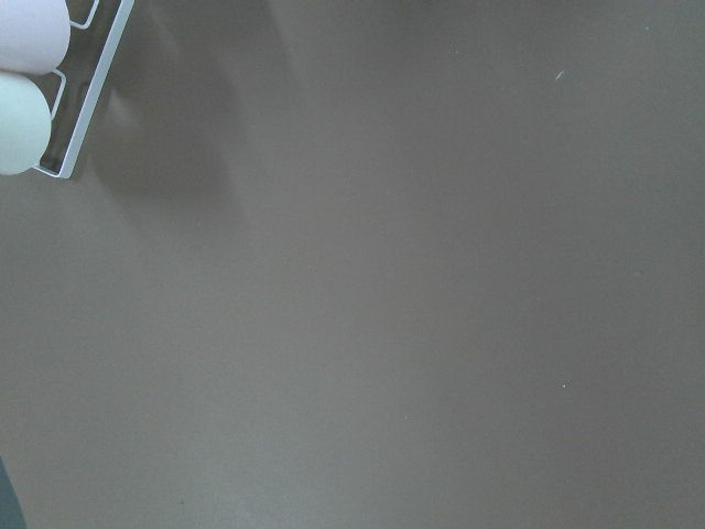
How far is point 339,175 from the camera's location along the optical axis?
1.396 ft

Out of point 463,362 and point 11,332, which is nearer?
point 463,362

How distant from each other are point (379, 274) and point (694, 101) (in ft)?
0.90

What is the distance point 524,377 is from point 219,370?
0.26m

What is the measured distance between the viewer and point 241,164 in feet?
1.43

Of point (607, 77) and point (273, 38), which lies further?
point (273, 38)

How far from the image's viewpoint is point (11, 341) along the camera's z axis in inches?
18.80

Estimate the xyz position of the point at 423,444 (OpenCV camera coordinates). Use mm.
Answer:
(60, 152, 439)

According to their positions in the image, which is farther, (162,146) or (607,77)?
(162,146)

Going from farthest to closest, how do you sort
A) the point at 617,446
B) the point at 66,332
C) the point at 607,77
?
1. the point at 66,332
2. the point at 617,446
3. the point at 607,77

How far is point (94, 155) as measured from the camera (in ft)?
1.48

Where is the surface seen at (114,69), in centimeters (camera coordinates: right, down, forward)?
(-20.6, -17.0, 44.0)

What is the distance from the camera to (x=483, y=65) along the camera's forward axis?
0.40 metres

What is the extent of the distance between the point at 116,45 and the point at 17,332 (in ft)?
0.91

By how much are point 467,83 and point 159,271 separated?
0.30m

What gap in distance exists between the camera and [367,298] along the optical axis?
433 mm

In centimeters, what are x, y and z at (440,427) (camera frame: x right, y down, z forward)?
(7.4, 13.6, 43.6)

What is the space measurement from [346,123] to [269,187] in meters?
0.08

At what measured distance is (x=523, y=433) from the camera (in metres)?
0.43

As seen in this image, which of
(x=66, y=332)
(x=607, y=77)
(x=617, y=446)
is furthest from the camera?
(x=66, y=332)

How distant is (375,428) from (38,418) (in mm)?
319

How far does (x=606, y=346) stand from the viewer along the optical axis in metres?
0.41

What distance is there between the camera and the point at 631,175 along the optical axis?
39.8cm
